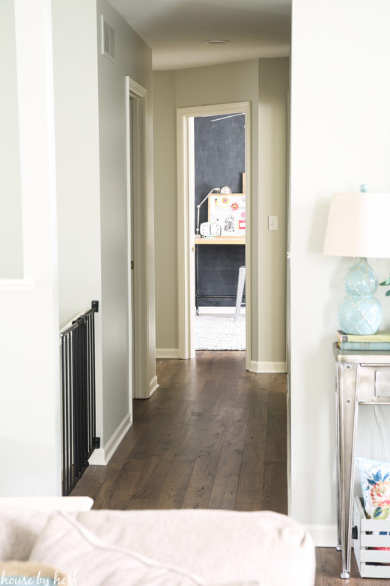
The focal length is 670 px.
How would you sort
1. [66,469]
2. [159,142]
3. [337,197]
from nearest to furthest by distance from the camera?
[337,197] < [66,469] < [159,142]

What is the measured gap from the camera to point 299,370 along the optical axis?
280 cm

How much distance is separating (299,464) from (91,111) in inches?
81.5

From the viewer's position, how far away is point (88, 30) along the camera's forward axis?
3534 mm

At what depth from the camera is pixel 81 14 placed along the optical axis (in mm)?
3544

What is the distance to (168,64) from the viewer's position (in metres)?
5.75

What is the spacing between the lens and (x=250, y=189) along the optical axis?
5748 mm

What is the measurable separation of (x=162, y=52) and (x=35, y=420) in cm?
347

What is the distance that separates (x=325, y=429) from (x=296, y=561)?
5.80 ft

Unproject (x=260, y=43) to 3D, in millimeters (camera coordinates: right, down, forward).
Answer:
(491, -1860, 5013)

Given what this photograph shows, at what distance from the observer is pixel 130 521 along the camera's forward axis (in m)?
1.16

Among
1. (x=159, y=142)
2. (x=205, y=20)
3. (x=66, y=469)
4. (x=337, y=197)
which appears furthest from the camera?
(x=159, y=142)

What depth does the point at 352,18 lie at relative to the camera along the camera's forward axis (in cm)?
262

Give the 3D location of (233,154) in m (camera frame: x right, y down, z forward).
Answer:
(0.50, -1.80, 8.76)

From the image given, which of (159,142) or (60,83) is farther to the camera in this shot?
(159,142)

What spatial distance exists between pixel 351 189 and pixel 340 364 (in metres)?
0.72

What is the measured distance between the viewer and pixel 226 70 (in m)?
5.79

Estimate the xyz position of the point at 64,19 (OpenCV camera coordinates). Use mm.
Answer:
(-692, -1446, 3558)

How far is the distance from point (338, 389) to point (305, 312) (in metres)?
0.41

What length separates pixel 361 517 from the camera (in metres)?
2.54

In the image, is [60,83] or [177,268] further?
[177,268]

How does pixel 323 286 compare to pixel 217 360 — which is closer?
pixel 323 286

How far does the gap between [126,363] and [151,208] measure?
1.30m
